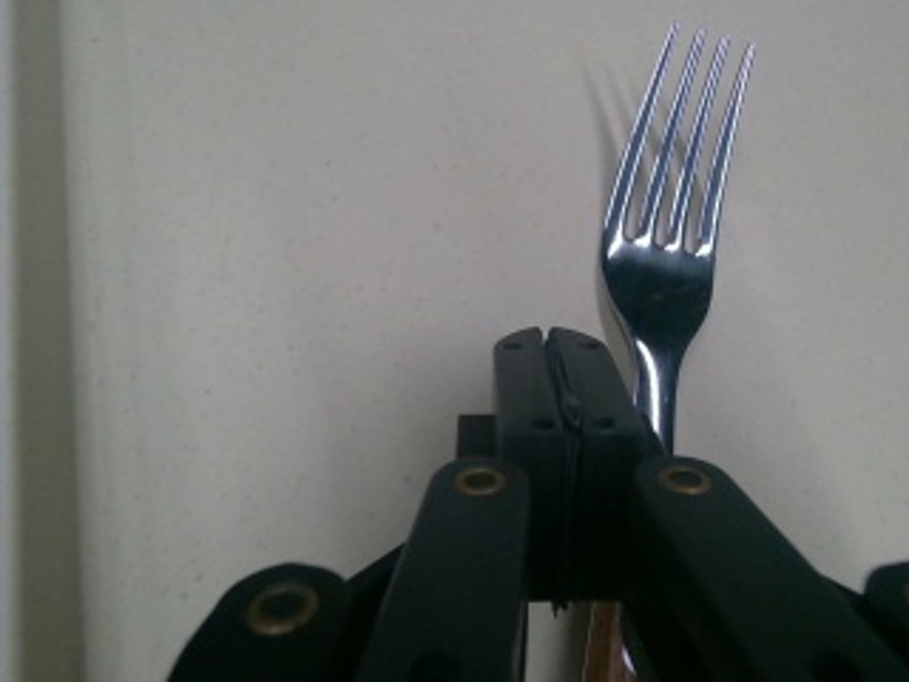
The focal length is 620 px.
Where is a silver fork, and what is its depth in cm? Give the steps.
Location: (660, 262)
Edge pixels: (606, 227), (713, 245)
Apparent span = √((713 - 606)² + (245 - 227)²) = 109 px
Actual span ≈ 2.4 cm
Distance from the camera = focal length · actual span / apparent span = 620 · 2.4 / 109 = 13.7 cm
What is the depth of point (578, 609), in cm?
8.6
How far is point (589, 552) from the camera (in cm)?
7.8
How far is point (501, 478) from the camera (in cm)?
7.0
